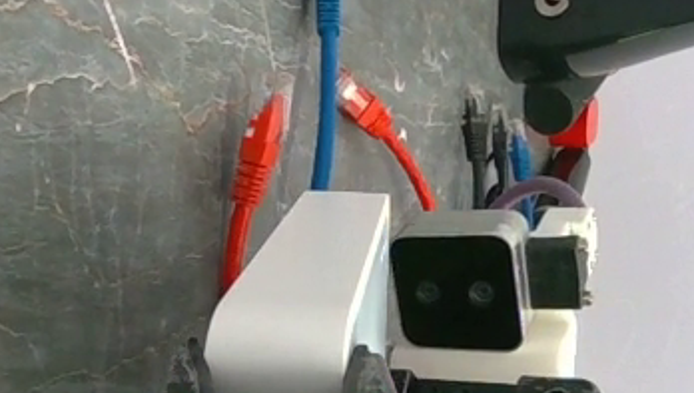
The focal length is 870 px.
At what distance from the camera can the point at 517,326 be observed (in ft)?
0.893

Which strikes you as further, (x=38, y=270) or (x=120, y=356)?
(x=120, y=356)

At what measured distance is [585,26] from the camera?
56.6cm

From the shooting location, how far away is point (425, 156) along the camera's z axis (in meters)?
0.460

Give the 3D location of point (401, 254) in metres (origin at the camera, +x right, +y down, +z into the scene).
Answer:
(0.017, 0.019, 0.279)

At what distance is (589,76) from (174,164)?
45.6cm

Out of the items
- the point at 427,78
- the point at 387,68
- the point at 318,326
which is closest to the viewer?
the point at 318,326

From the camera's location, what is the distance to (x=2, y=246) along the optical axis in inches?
7.53

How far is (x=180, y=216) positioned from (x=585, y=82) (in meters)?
0.490

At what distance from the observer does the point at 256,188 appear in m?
0.271

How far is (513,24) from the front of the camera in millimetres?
579

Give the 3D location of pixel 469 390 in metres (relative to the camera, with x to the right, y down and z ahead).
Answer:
(0.036, 0.057, 0.252)

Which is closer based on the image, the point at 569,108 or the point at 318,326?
the point at 318,326

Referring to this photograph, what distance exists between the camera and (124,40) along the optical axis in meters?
0.230

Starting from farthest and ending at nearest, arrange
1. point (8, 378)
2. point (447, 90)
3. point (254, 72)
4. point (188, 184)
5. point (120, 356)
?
point (447, 90) > point (254, 72) > point (188, 184) > point (120, 356) > point (8, 378)

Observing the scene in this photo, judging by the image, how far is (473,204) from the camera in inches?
19.90

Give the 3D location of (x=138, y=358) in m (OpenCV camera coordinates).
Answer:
(-0.059, 0.045, 0.238)

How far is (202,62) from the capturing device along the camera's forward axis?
264mm

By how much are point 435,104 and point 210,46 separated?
222mm

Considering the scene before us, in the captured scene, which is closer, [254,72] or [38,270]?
[38,270]

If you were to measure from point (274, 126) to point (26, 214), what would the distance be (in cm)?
9.5

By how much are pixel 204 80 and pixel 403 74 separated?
0.177 m
